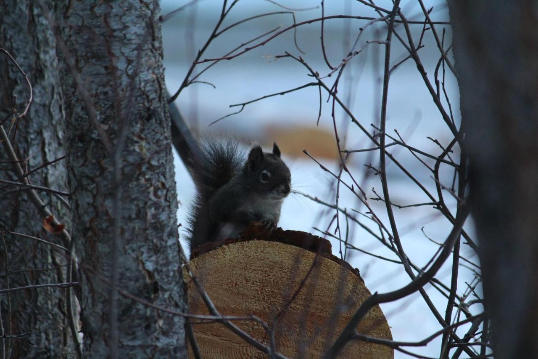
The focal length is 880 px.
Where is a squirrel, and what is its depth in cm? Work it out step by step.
Position in the image: (235, 190)
Edges: (188, 239), (279, 151)
Span in pixels = sqrt((279 - 188)^2 + (239 - 151)^2) = 127 px
True span ≈ 15.5 cm
Distance from the camera = focal length * true span / span in pixels = 880 * 15.5 / 127 = 107.4 cm
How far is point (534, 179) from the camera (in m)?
0.542
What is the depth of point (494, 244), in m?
0.549
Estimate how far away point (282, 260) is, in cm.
81.1
